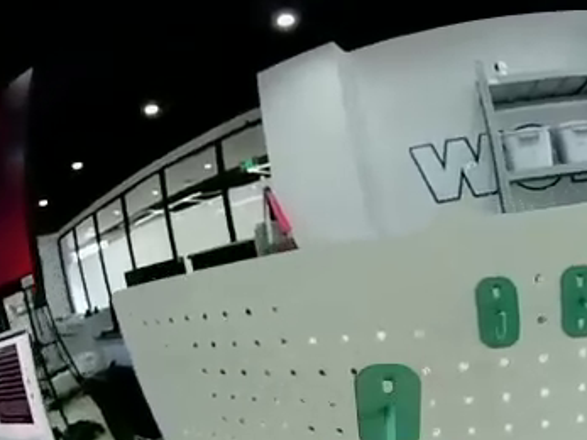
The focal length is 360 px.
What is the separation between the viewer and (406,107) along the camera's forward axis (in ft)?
8.320

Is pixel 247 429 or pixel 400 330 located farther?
pixel 247 429

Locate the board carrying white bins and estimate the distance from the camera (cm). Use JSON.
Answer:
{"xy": [581, 139], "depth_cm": 146.3}

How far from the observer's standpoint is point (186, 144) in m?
4.311

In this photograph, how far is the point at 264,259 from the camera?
259 mm

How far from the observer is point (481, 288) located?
18.2 cm

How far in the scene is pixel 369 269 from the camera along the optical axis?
21.8 centimetres

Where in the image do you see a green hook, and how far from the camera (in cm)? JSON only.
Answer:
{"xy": [388, 407], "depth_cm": 11.9}

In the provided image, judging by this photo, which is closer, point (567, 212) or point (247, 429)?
point (567, 212)

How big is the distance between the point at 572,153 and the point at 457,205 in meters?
0.976

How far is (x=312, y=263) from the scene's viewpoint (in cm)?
23.8

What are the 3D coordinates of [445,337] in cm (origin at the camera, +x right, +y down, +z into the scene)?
(9.1, 7.1, 19.5)

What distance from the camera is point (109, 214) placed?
17.419ft

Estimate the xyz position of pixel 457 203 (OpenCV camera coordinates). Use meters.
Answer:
(1.157, -0.139, 2.369)

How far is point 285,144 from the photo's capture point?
2.780 m

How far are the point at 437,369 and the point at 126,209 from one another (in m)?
5.602

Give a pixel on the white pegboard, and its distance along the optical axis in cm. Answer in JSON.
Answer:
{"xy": [520, 403], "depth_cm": 17.0}

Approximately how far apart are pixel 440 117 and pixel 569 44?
1223mm

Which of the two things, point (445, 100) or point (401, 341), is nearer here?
point (401, 341)

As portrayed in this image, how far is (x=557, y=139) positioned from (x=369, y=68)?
5.190ft
